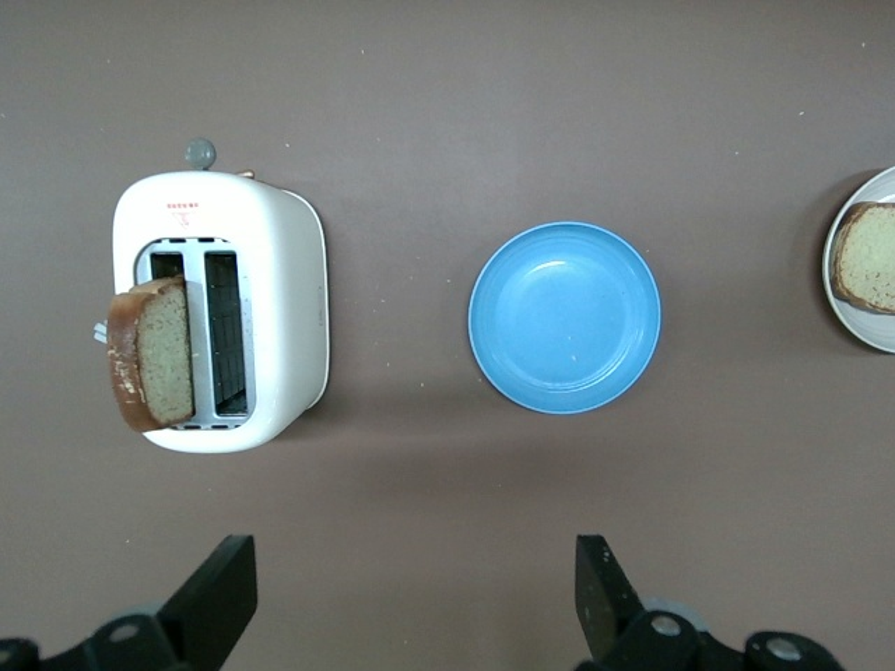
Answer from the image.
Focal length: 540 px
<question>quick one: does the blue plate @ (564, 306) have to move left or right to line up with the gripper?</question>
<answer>left</answer>
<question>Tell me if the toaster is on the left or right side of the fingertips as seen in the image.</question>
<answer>left</answer>
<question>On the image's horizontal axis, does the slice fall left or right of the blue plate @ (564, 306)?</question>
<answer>left</answer>
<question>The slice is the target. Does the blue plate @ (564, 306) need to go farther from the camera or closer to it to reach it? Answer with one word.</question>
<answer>closer</answer>
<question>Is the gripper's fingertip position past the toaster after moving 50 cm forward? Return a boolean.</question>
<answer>true</answer>
